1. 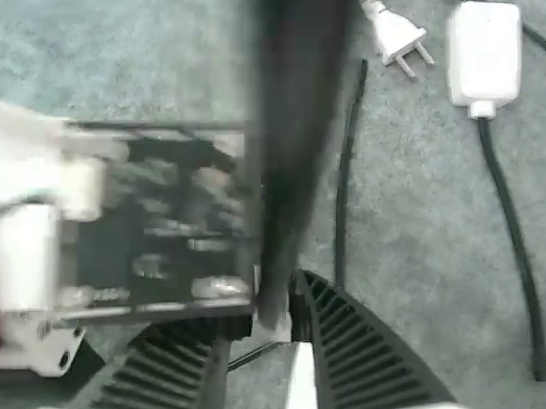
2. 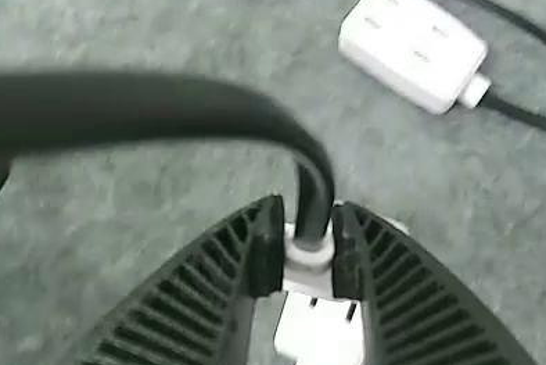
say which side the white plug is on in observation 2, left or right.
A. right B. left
A. right
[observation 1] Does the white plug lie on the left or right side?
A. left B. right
B. right
